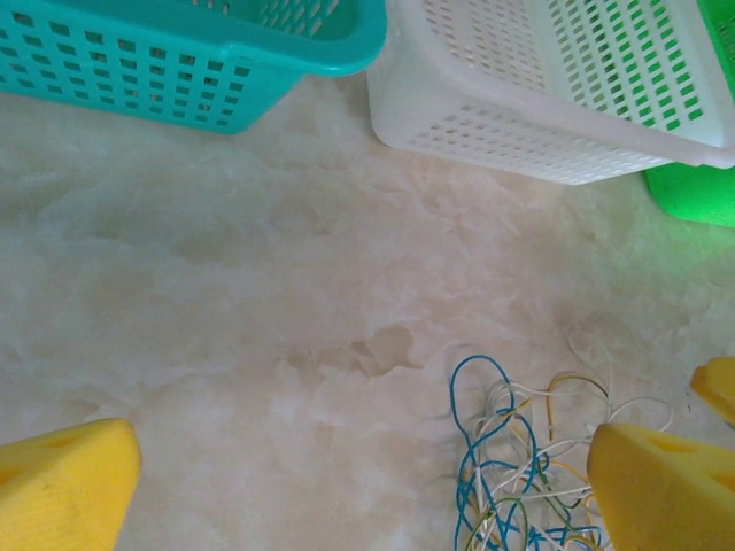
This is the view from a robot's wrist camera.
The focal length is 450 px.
Prompt: If the teal basket at (208, 80) swapped spots with whatever lies at the centre of the frame, would the teal basket at (208, 80) head left or right?
Response: Right.

Prompt: If only the right half of the picture were kept, would the part of the green basket at (697, 194) be cropped out?
Response: No.

Prompt: If the white basket at (572, 111) gets towed away from the middle of the image, which side goes first, right or left?
Response: Right.

Prompt: If you stood where the camera is, facing the same way, which way, right or left, would you turn your head to look straight at the green basket at (697, 194)?
Response: Right.

